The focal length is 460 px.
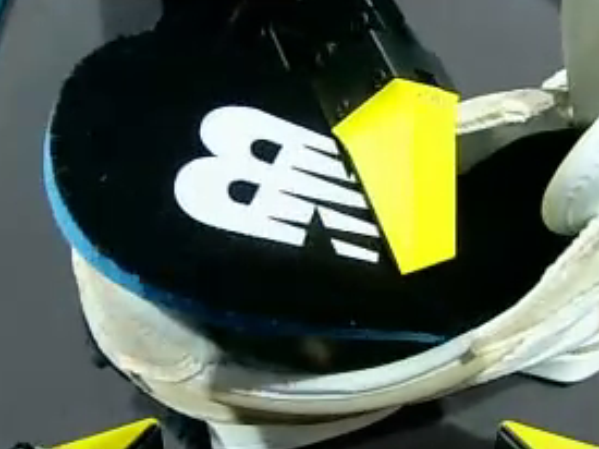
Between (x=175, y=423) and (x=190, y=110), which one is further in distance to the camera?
(x=175, y=423)

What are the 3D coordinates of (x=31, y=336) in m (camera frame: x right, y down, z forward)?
(-0.130, 0.050, 0.189)

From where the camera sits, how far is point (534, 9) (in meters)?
0.296

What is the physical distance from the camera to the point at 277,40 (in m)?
0.114

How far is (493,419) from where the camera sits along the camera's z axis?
0.167m

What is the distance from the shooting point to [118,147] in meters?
0.065

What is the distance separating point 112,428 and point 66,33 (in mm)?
274

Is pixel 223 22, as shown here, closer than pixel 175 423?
Yes

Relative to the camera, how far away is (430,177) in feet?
0.298

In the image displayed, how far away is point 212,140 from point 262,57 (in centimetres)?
4.7

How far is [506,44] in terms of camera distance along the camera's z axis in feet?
0.896

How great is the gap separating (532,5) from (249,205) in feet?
1.112

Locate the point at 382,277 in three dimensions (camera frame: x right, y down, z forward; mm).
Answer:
(16, 10, 87)

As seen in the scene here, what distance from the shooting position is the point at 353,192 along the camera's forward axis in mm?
93

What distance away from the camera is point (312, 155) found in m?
0.091

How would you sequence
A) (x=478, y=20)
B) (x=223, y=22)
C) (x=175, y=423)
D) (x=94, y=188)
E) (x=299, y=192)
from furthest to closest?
(x=478, y=20)
(x=175, y=423)
(x=223, y=22)
(x=299, y=192)
(x=94, y=188)

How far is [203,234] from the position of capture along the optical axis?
0.066 m

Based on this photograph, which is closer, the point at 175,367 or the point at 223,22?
the point at 175,367

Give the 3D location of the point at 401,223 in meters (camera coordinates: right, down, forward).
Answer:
(0.020, 0.000, 0.091)

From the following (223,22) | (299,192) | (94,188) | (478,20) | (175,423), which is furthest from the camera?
(478,20)

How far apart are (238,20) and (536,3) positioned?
0.969 feet
